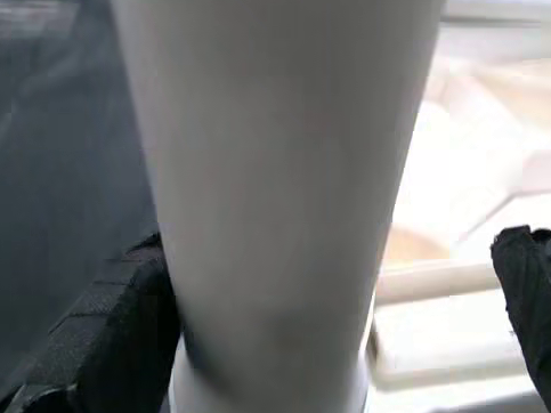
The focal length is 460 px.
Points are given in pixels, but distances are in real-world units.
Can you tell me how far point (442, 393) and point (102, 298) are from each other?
0.409 ft

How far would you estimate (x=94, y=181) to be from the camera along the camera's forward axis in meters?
0.269

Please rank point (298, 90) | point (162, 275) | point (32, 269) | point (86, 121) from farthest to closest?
point (86, 121) > point (32, 269) > point (162, 275) > point (298, 90)

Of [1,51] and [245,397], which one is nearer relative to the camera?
[245,397]

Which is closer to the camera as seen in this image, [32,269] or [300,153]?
[300,153]

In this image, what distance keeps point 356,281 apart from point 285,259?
15 mm

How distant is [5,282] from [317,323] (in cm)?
19.1

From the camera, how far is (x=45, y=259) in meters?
0.226

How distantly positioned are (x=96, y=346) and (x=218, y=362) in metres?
0.024

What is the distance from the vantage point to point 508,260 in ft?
0.300

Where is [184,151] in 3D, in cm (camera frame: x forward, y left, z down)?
(5.9, 1.1, -0.7)

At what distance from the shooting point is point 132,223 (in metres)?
0.244

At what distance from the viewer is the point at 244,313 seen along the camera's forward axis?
0.072 meters

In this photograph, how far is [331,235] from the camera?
0.063 metres

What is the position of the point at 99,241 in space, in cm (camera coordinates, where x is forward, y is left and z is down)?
(23.5, 8.7, 1.7)

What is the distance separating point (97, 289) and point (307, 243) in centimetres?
3.6

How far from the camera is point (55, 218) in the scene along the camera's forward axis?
0.246 m

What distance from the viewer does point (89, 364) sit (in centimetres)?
6.3

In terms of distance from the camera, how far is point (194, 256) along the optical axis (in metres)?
0.070

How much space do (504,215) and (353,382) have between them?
0.167m

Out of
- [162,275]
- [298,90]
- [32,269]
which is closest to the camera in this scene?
[298,90]

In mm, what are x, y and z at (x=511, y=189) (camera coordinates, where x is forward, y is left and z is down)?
(235, -125, -9)

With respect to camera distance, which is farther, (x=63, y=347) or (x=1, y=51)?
(x=1, y=51)
